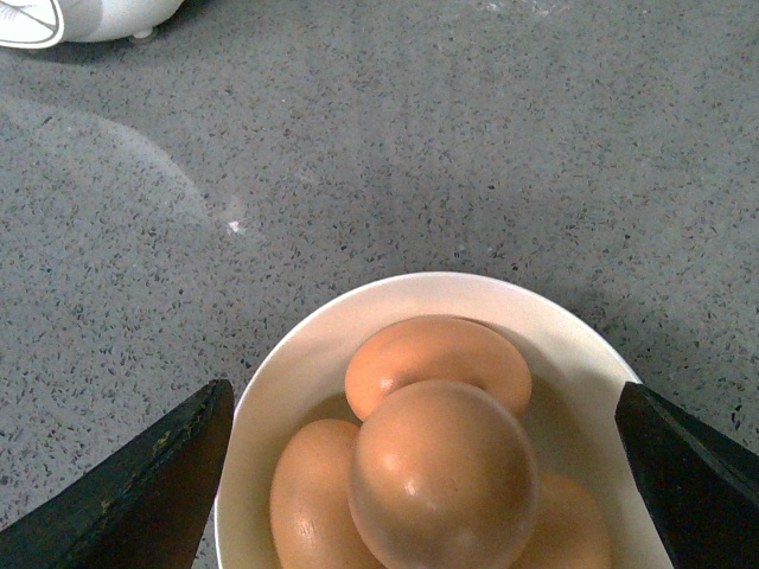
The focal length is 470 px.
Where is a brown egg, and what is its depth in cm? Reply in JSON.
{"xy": [444, 486], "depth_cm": 8.8}
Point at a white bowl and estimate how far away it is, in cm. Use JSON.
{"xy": [581, 373], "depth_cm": 13.8}
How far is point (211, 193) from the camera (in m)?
0.234
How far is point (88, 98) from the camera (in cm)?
27.6
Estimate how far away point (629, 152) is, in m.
0.221
